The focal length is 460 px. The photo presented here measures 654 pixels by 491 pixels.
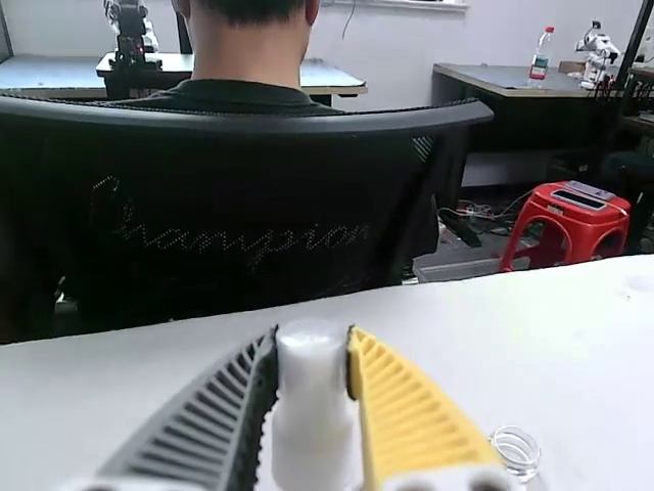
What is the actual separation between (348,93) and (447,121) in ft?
3.502

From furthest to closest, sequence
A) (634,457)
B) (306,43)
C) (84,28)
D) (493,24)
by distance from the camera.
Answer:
(493,24)
(84,28)
(306,43)
(634,457)

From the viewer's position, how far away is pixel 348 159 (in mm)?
442

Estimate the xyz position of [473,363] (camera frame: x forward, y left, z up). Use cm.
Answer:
(37.1, -11.6, -9.3)

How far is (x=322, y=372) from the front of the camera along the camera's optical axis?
0.120m

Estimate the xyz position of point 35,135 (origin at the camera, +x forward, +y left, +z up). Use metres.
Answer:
(0.372, 0.236, 0.090)

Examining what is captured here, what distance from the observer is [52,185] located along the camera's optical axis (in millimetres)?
430

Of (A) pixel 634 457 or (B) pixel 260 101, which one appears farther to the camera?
(B) pixel 260 101

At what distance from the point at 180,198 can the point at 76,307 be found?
0.827ft

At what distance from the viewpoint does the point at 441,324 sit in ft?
1.344

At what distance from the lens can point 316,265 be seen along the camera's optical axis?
533 millimetres

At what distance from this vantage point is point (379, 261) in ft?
1.946

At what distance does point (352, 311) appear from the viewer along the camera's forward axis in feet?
1.376

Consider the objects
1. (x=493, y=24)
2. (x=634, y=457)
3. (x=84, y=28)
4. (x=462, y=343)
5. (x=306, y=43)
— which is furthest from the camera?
(x=493, y=24)

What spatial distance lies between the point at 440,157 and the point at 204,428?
1.461 feet

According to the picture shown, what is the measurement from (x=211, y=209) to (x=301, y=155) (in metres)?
0.108

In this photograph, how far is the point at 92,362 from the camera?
1.167ft

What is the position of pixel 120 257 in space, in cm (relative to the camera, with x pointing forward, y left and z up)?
(49.5, 22.4, -1.1)

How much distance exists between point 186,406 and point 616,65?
2036mm

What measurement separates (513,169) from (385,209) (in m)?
1.914

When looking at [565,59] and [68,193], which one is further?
[565,59]

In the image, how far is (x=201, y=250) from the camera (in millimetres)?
492

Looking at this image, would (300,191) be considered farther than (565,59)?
No
